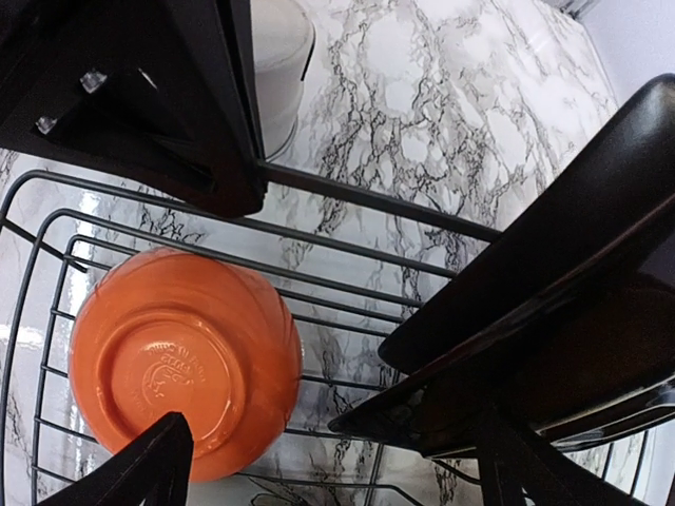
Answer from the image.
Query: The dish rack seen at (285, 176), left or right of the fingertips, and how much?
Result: Left 1.5 cm
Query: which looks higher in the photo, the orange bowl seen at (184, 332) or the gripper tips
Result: The orange bowl seen at (184, 332)
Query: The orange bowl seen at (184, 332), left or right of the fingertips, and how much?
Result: Left 5.2 cm
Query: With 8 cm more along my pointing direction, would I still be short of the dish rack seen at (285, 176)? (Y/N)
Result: N
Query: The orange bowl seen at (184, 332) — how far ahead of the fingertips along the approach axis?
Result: 3.0 cm
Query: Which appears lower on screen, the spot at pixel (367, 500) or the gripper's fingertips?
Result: The spot at pixel (367, 500)
